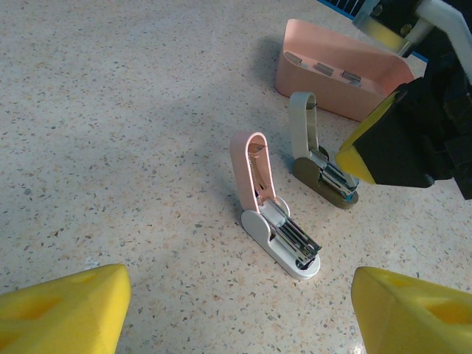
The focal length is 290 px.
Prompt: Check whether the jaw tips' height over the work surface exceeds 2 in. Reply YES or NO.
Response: YES

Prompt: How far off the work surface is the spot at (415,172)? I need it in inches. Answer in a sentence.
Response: Measured up from the work surface, the spot at (415,172) is at 3.1 in.

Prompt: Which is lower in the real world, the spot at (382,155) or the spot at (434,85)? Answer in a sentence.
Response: The one that's lower is the spot at (382,155).

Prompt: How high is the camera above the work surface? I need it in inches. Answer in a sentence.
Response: The lens's height over the work surface is 7.4 in.

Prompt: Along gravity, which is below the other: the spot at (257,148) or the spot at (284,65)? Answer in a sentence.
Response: Of the spot at (257,148) and the spot at (284,65), the spot at (284,65) is lower.

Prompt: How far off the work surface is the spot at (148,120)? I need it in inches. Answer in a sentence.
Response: Relative to the work surface, the height of the spot at (148,120) is 0.0 in.

